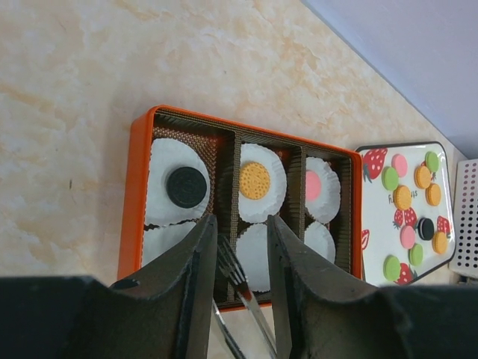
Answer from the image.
For the orange cookie near [254, 180] versus the pink cookie near [313, 185], closer to the camera is the orange cookie.
Edge to edge, the black cookie near [185, 188] spans 4.6 centimetres.
